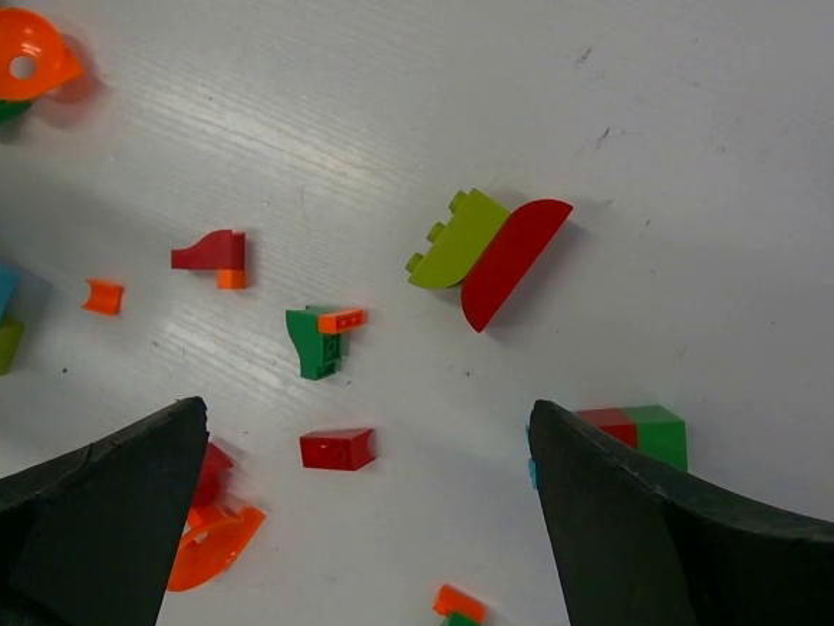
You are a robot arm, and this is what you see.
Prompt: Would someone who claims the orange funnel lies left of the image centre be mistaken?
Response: no

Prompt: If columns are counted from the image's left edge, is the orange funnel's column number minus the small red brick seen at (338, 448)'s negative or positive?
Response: negative

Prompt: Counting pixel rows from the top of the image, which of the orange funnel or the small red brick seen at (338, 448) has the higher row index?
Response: the small red brick

